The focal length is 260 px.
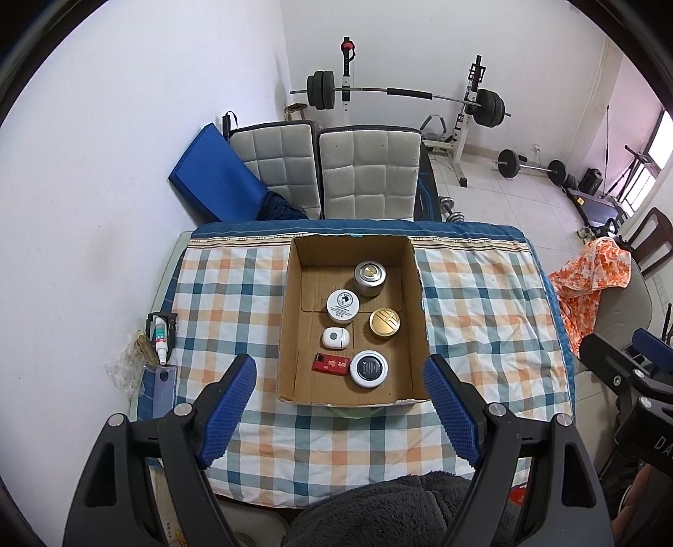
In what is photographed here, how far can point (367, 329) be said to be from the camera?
552 millimetres

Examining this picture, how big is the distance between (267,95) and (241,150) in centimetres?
74.9

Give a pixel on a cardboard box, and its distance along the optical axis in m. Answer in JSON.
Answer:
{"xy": [295, 269], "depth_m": 0.550}

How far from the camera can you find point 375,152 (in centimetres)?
87.9

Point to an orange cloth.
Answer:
[589,282]

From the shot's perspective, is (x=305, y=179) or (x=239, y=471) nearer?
(x=239, y=471)

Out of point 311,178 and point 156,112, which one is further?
point 311,178

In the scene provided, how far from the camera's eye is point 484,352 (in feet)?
1.65

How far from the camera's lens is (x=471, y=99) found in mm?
1437

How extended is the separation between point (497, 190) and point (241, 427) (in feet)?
8.00

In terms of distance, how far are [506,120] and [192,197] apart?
2.67 meters

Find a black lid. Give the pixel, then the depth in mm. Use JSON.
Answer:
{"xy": [369, 369], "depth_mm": 477}

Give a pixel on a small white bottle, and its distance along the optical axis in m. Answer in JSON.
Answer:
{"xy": [160, 339], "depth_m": 0.525}

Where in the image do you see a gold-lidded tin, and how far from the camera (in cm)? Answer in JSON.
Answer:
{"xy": [384, 323], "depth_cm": 52.7}

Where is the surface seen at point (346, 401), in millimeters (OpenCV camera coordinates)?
(16, 230, 472)

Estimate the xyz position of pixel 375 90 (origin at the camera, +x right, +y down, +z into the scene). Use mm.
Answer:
(274, -1440, 1500)

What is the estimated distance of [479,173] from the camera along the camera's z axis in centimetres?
198.2

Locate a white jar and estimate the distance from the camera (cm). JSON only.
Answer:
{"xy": [342, 306], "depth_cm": 53.6}

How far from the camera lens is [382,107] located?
1.80 m

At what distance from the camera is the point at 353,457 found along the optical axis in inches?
16.18

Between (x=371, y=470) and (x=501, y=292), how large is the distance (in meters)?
0.53

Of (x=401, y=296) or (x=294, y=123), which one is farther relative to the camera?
(x=294, y=123)

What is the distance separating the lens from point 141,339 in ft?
1.73
